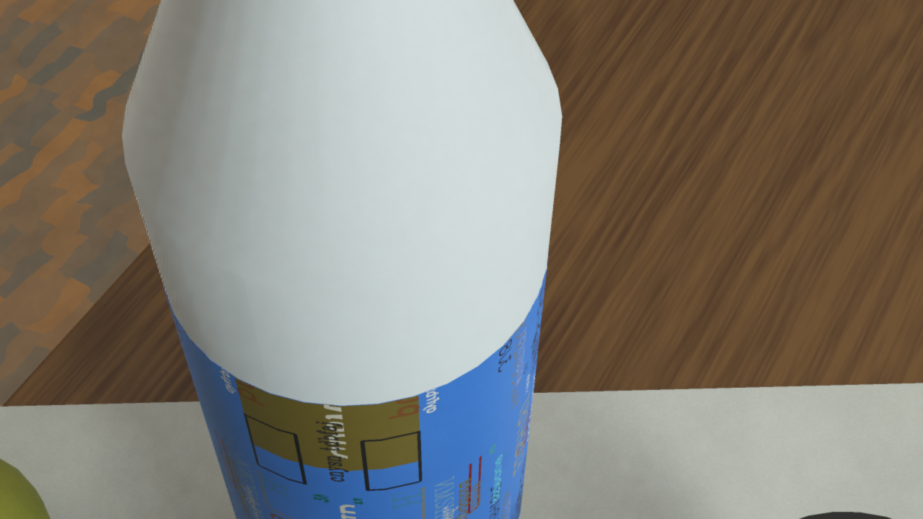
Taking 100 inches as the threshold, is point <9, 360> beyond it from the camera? no
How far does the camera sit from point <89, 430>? 15.5 inches
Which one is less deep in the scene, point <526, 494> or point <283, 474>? point <283, 474>
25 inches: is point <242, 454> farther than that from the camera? no
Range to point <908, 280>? 16.9 inches
